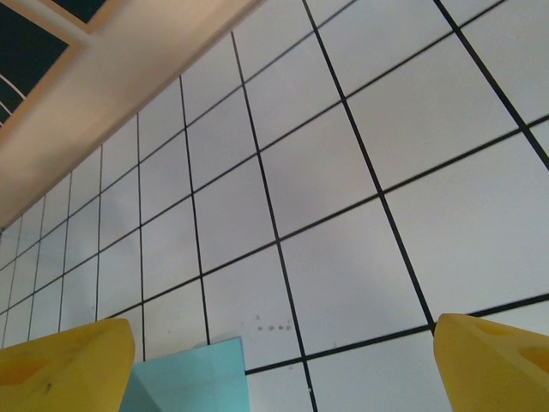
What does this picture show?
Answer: A white surface with black grid lines is seen between two yellow gripper fingers, with a flat teal piece at the bottom and a light wooden-looking edge beside dark panels at the upper left.
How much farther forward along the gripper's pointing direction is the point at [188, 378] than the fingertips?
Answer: 15.1 centimetres.
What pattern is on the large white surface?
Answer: It has thin black lines crossing each other in a grid.
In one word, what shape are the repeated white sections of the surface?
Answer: Square
